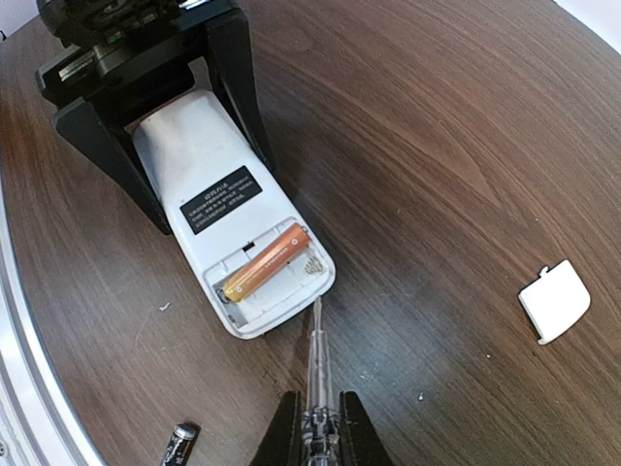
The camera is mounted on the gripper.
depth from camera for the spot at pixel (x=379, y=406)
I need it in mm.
Around 138 millimetres.
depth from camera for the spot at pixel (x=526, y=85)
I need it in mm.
Around 229 millimetres.
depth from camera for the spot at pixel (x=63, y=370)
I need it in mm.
Around 137 millimetres.
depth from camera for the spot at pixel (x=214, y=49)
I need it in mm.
Around 125 millimetres.
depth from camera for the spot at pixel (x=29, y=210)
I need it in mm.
Around 175 millimetres.
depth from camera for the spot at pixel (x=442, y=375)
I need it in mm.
Around 144 millimetres.
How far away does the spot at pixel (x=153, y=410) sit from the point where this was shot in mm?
Around 134 millimetres.
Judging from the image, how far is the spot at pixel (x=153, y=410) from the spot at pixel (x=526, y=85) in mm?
Around 356 millimetres.
